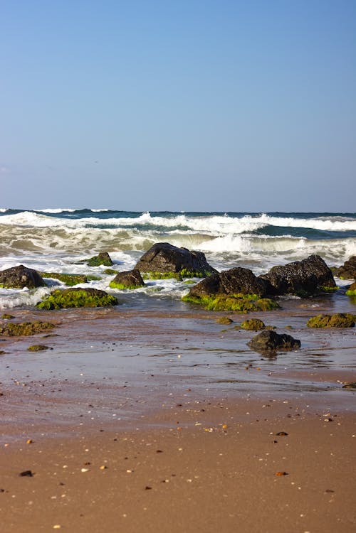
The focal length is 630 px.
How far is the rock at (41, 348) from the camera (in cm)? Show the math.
Edges: (27, 349), (52, 348)
Real size: about 32.6 cm
Size in pixels = sqrt((52 - 27)^2 + (349 - 348)^2) = 25 px
Depth = focal length * real size / size in pixels = 630 * 32.6 / 25 = 821.5 cm
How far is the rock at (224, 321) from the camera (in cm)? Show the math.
Edges: (216, 320), (233, 321)
Real size: about 29.9 cm
Size in pixels = sqrt((233 - 216)^2 + (321 - 320)^2) = 17 px
Depth = focal length * real size / size in pixels = 630 * 29.9 / 17 = 1108.1 cm
